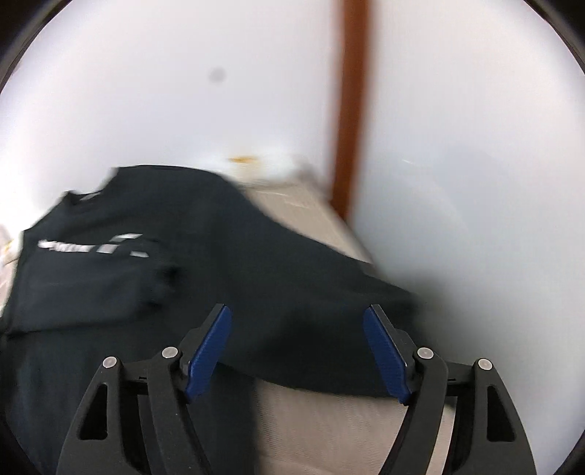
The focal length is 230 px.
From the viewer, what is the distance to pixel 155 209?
322 millimetres

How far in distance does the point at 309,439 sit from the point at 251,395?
2.57 inches

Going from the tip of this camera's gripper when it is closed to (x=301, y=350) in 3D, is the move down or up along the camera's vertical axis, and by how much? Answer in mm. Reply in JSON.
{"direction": "down", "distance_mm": 46}

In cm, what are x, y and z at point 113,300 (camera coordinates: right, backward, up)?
(-20.8, -18.9, -5.7)

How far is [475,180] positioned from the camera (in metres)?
0.201

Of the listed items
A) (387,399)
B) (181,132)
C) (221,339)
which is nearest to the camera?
(221,339)

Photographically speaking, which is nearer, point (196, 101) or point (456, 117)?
point (456, 117)

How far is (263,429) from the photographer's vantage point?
0.477ft

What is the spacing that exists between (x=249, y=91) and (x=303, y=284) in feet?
1.173

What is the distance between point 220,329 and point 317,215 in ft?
0.997

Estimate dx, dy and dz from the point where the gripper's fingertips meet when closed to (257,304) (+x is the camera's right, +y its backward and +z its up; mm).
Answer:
(-39, -80, -15)

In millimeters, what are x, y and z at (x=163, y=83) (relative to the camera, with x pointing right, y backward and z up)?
(-238, -267, 298)

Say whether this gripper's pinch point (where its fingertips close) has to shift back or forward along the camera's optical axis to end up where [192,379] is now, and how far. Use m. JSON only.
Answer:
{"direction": "back", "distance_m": 0.072}

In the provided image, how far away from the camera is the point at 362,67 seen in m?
0.302

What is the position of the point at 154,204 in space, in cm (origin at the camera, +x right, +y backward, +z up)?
(-24.4, -32.8, 7.9)

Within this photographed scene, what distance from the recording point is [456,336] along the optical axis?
10.17 inches

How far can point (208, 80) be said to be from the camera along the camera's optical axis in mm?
297

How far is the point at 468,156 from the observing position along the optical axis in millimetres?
200

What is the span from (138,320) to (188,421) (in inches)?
7.91

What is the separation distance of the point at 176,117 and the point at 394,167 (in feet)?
1.329

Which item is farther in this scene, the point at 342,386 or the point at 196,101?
the point at 196,101

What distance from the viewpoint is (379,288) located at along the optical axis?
0.214 metres

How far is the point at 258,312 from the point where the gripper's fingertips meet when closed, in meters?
0.082

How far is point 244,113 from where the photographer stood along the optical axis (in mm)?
362

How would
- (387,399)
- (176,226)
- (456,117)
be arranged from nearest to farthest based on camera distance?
(387,399) < (456,117) < (176,226)

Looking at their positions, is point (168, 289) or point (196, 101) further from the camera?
point (196, 101)

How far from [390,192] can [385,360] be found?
0.359 metres
